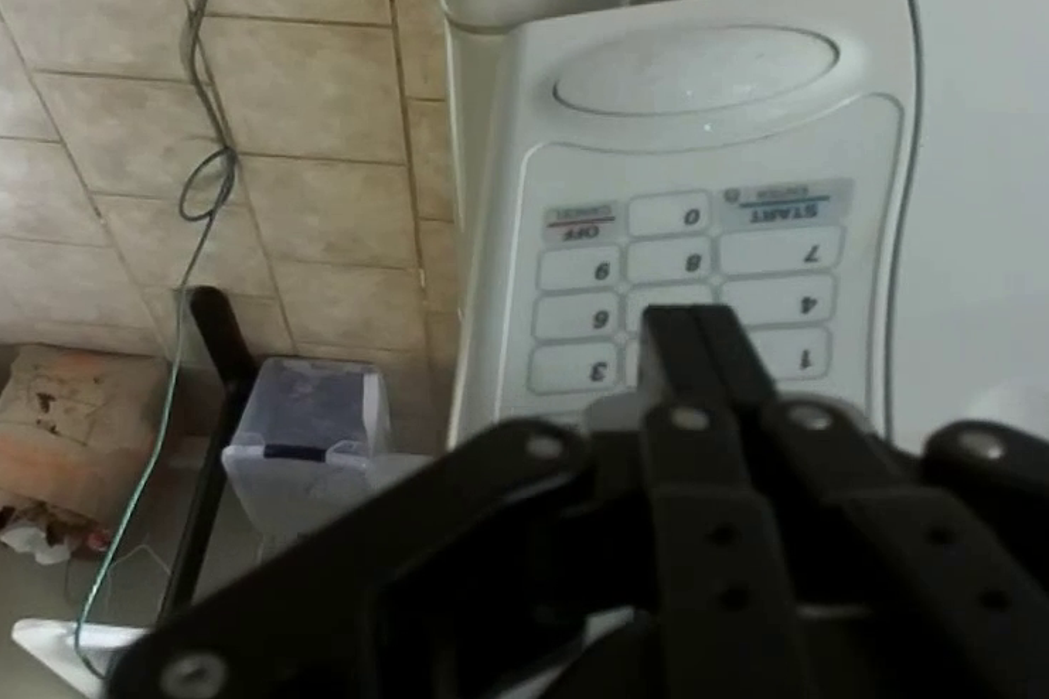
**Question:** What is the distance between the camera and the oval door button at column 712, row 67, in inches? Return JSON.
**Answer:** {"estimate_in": 9.4}

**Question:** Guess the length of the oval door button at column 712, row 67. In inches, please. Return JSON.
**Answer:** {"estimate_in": 2.5}

